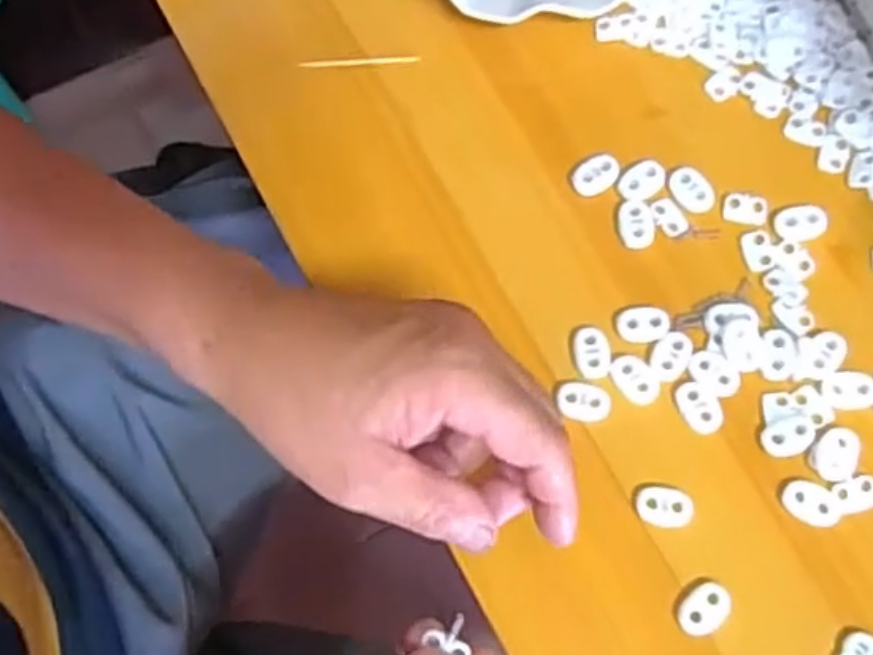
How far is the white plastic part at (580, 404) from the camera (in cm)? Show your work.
Edge pixels: (556, 401), (611, 401)
Physical size ≈ 2.3 cm
Size in the image = 611 - 556 = 55 px
Focal length ≈ 950 px
Depth = focal length × physical size / size in the image = 950 × 2.3 / 55 = 39.7 cm
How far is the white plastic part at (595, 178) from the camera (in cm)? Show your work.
Edge pixels: (571, 185), (619, 164)
Physical size ≈ 2.4 cm
Size in the image = √((619 - 571)² + (185 - 164)²) = 52 px
Depth = focal length × physical size / size in the image = 950 × 2.4 / 52 = 43.8 cm
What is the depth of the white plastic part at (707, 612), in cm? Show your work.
Edge pixels: (703, 579), (703, 637)
Physical size ≈ 2.3 cm
Size in the image = 637 - 579 = 58 px
Depth = focal length × physical size / size in the image = 950 × 2.3 / 58 = 37.7 cm
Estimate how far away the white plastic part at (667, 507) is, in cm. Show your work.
Edge pixels: (634, 507), (694, 507)
Physical size ≈ 2.5 cm
Size in the image = 694 - 634 = 60 px
Depth = focal length × physical size / size in the image = 950 × 2.5 / 60 = 39.6 cm
